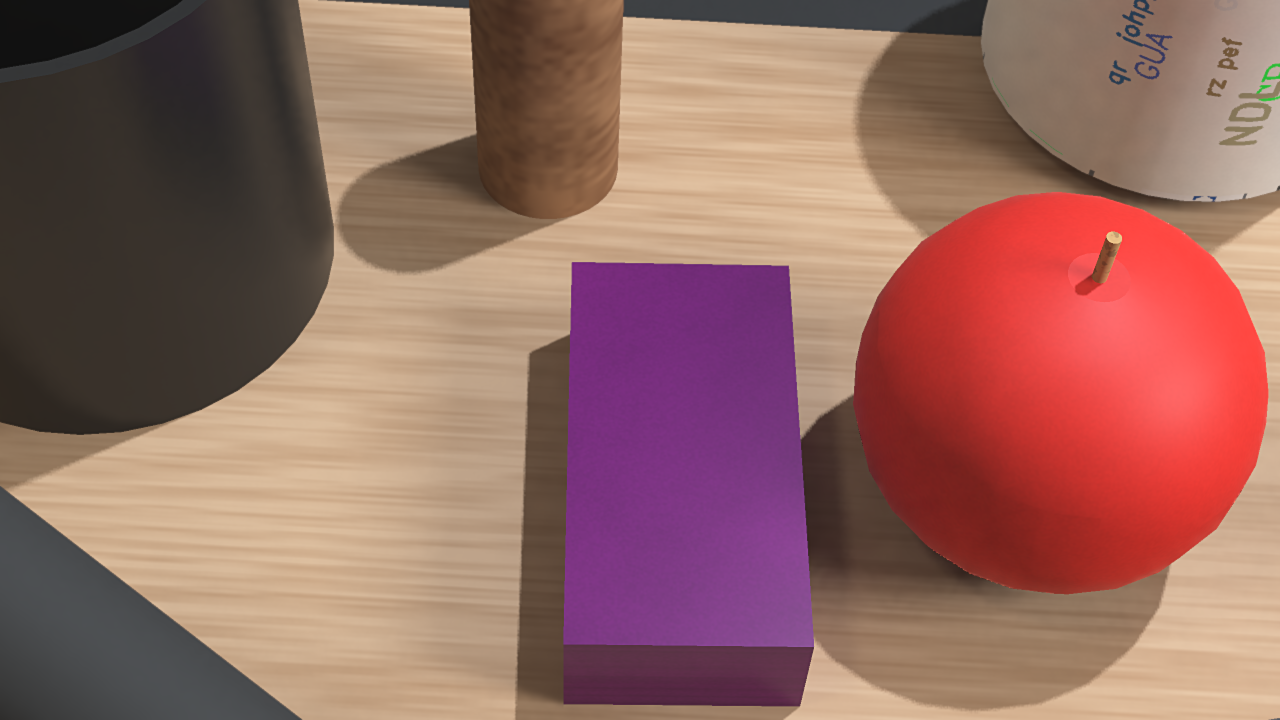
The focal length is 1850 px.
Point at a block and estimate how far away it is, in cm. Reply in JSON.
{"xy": [684, 489], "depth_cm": 32.6}
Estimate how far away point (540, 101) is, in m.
0.363
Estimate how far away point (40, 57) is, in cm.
38.9
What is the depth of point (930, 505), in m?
0.312
